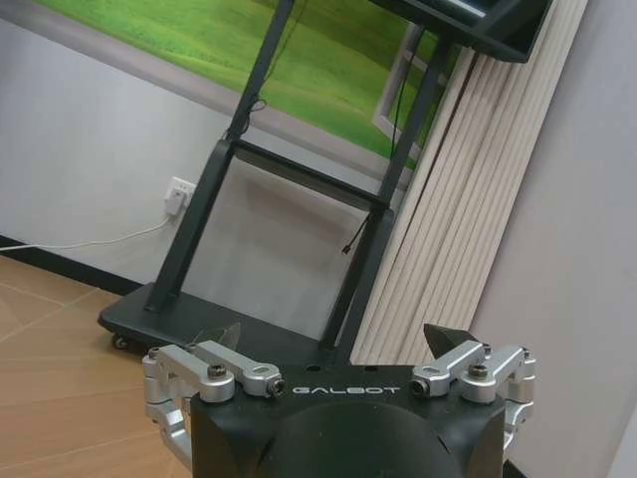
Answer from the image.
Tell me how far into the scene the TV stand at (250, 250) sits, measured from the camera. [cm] 136.0 cm
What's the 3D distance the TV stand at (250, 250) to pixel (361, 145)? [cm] 54.2 cm
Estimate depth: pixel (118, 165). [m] 1.270 m
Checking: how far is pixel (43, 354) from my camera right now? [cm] 78.9 cm
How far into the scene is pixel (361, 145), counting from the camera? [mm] 1393 mm
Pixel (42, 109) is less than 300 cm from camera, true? Yes
